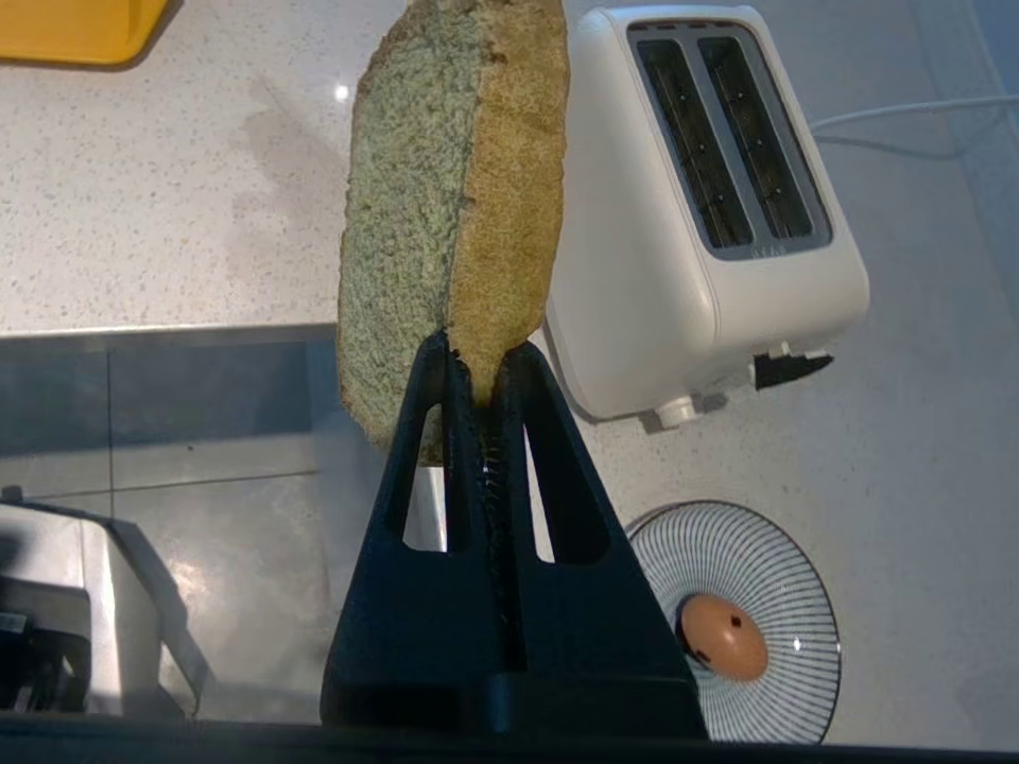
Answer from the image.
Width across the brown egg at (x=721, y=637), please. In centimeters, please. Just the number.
4

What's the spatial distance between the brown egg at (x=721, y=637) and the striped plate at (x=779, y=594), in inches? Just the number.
3

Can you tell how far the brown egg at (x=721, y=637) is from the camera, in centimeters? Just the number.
43

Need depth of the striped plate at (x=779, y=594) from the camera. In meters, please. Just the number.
0.48

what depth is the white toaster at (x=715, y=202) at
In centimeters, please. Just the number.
36

